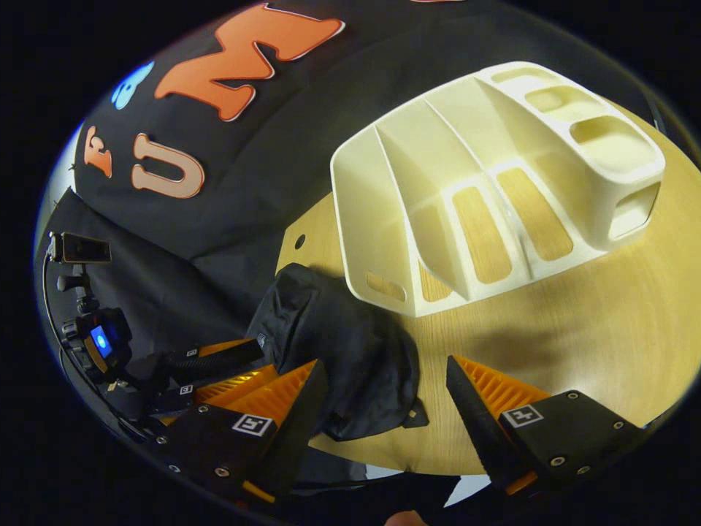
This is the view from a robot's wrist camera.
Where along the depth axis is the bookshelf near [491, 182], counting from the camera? Somewhere near 28.1 centimeters.
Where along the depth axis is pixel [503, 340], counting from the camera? Somewhere near 19.5 centimeters.
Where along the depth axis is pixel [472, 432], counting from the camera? Somewhere near 6.6 centimeters.
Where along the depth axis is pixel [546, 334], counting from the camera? Somewhere near 16.0 centimeters.
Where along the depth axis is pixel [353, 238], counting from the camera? Somewhere near 27.3 centimeters.
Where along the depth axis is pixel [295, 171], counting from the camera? Somewhere near 58.6 centimeters.
